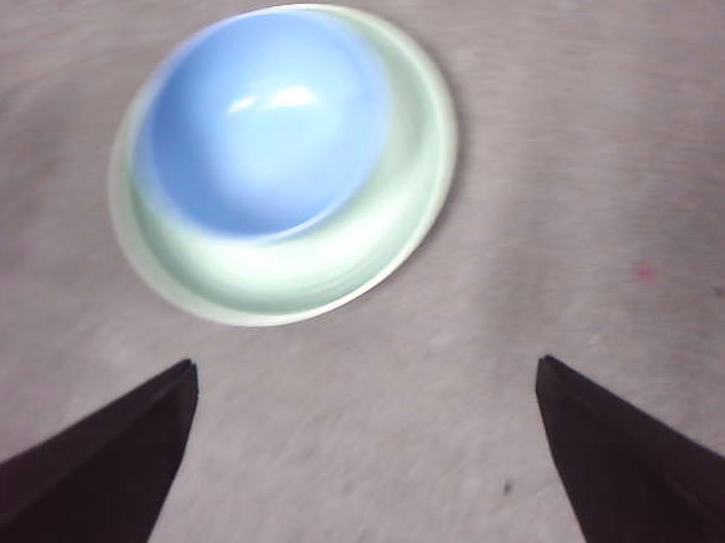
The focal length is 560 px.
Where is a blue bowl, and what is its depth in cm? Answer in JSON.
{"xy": [263, 130], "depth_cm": 36.4}
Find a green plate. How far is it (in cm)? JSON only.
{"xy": [294, 279], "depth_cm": 32.8}
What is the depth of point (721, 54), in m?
0.334
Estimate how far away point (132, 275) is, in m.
0.352
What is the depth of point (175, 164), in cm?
33.0
